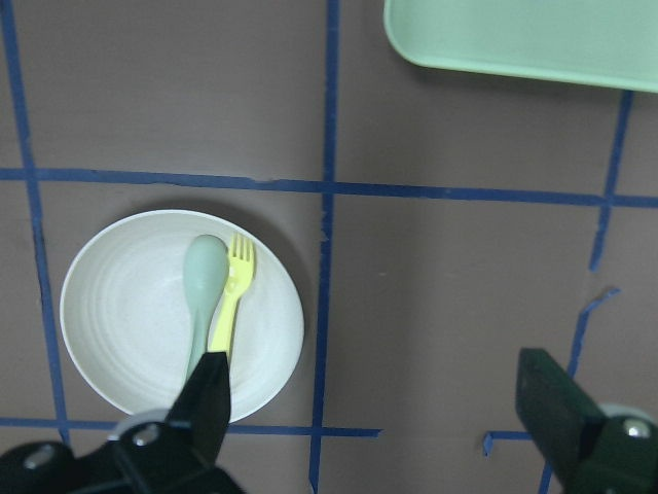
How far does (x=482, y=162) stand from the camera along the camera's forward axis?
1.303 feet

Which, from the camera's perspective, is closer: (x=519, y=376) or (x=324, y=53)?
(x=519, y=376)

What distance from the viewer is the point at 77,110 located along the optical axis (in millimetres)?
372

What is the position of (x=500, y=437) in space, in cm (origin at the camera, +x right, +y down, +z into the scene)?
(16.1, 19.0, 47.4)

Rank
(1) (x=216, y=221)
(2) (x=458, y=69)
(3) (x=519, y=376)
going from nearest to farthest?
1. (3) (x=519, y=376)
2. (2) (x=458, y=69)
3. (1) (x=216, y=221)

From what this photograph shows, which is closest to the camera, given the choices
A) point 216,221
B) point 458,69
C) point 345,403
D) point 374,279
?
point 458,69

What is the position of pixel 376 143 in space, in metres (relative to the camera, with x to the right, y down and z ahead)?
(0.032, -0.083, 0.389)

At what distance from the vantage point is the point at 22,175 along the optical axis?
38.4 centimetres

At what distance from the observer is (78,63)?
0.36 metres

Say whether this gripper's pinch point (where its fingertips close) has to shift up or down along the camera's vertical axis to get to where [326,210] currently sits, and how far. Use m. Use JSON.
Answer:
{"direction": "up", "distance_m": 0.068}

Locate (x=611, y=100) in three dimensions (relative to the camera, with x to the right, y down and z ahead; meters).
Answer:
(0.222, -0.118, 0.388)

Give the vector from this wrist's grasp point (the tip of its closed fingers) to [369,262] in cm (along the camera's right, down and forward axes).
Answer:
(1.7, -2.4, 25.9)

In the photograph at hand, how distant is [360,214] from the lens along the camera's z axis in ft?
1.33

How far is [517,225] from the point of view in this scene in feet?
1.36

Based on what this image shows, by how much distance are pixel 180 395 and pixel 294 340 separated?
301 mm

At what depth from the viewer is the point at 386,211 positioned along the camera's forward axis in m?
0.41

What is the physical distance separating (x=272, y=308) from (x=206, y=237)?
84mm

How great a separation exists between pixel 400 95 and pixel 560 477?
0.32m

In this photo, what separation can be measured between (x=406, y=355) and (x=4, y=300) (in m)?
0.36

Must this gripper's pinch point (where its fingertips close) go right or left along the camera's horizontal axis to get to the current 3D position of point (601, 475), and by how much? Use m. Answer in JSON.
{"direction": "right", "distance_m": 0.033}

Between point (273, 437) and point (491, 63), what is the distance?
0.39 metres

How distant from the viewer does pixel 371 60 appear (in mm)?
371

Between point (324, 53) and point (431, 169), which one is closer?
point (324, 53)

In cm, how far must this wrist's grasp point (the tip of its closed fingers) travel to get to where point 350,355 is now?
29.0

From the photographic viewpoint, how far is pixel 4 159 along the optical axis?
380mm

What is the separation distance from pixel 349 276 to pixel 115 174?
210 millimetres

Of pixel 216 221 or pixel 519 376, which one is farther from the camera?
pixel 216 221
